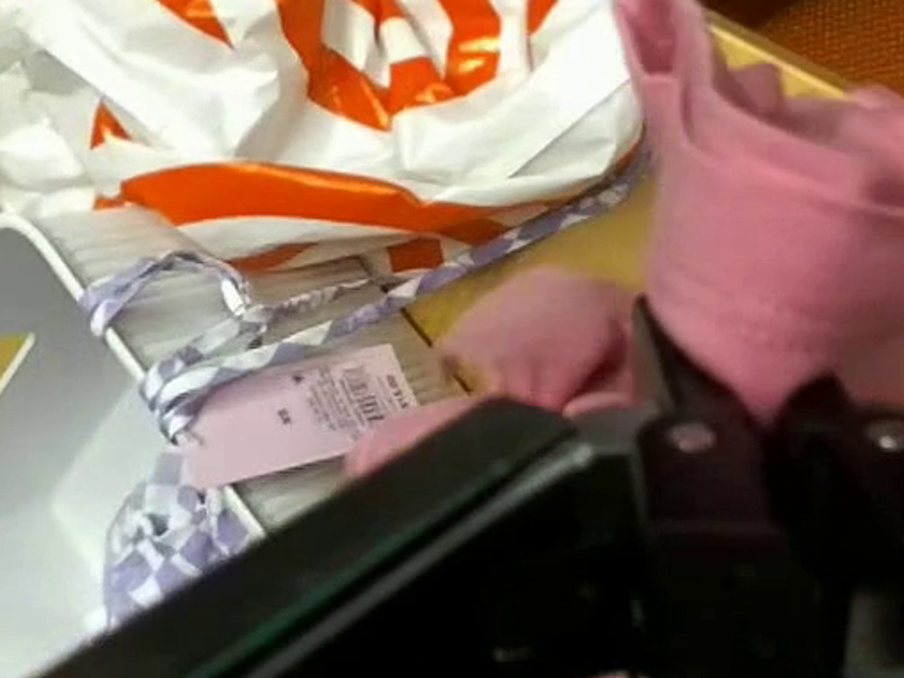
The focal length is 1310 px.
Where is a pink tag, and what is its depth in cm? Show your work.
Location: (283, 420)
Edge pixels: (283, 368), (307, 462)
Size in pixels = sqrt((307 - 283)**2 + (462 - 368)**2) = 97 px
True size ~ 3.4 cm
Distance = focal length * true size / size in pixels = 1310 * 3.4 / 97 = 45.9 cm
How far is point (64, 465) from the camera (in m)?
0.694
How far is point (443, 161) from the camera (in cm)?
47.6
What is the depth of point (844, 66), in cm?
76.1
